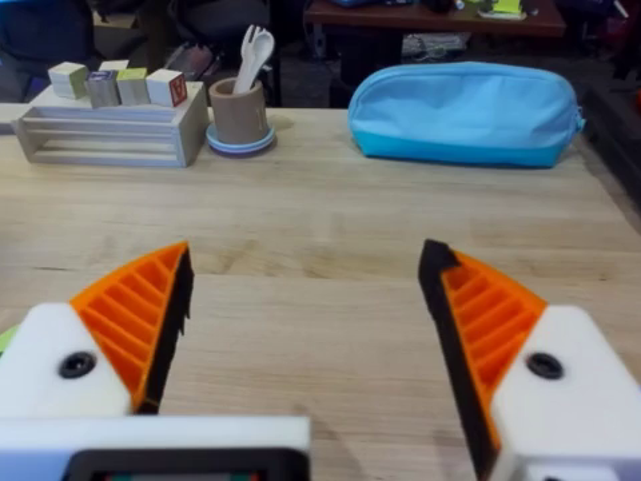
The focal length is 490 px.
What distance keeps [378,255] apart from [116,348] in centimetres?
31.6

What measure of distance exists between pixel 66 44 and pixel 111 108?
1643 millimetres

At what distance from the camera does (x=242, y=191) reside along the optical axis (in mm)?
493

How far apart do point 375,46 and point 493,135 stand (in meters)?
1.023

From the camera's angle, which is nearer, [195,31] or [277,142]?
[277,142]

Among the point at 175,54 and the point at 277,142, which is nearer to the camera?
the point at 277,142

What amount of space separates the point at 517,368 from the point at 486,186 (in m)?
0.418

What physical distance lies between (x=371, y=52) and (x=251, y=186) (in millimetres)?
1085

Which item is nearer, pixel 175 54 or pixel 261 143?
pixel 261 143

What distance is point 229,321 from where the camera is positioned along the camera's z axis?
36.4cm

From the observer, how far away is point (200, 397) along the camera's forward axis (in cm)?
31.6

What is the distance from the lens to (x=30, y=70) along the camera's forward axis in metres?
1.949

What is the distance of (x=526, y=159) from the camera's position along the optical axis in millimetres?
523

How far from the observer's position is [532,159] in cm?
52.3

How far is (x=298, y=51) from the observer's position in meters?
3.248

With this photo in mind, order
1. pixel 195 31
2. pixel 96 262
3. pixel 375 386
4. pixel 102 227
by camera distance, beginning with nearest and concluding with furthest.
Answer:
pixel 375 386 → pixel 96 262 → pixel 102 227 → pixel 195 31

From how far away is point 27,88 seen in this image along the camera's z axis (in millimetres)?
2766

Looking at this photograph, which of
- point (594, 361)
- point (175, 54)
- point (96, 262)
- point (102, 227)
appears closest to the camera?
point (594, 361)

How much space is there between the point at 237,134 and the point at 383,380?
1.054 feet

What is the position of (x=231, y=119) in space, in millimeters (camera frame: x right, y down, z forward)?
(-96, -131, 522)

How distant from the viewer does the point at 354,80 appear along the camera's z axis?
4.939 feet

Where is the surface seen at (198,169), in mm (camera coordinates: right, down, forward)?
(-133, -78, 525)

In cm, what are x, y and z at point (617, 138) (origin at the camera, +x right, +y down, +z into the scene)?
(30.1, -10.4, 50.7)
